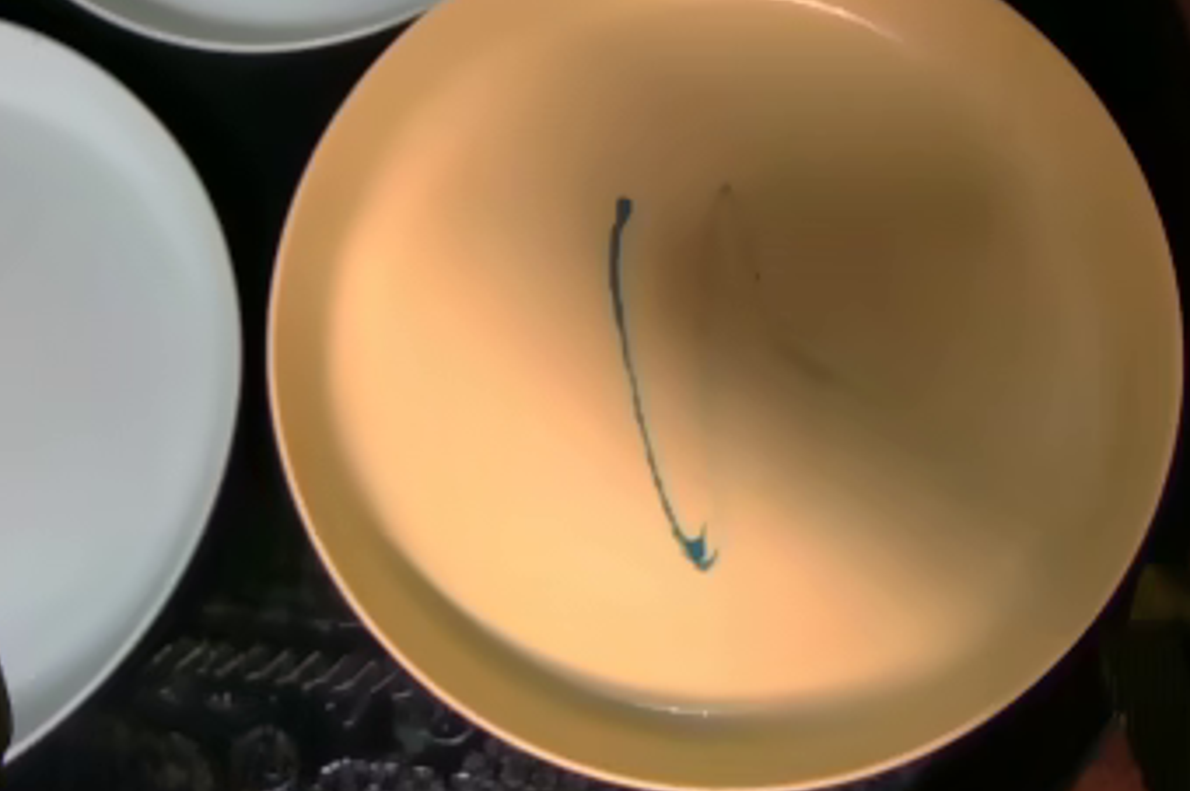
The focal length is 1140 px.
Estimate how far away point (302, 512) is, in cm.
23.3
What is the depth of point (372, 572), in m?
0.233
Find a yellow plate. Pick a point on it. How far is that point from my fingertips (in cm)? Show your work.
Where the fingertips would meet: pixel (526, 681), depth: about 9.5 cm
Yellow plate: pixel (722, 344), depth: about 24.6 cm
Ahead = object depth - fingertip depth = 24.6 - 9.5 = 15.1 cm
Right of the fingertips: about 4.2 cm
Down from the fingertips: about -1.8 cm
Distance = sqrt(ahead^2 + right^2 + down^2) = sqrt(15.1^2 + 4.2^2 + (-1.8)^2) = 15.8 cm
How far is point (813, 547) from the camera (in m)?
0.233
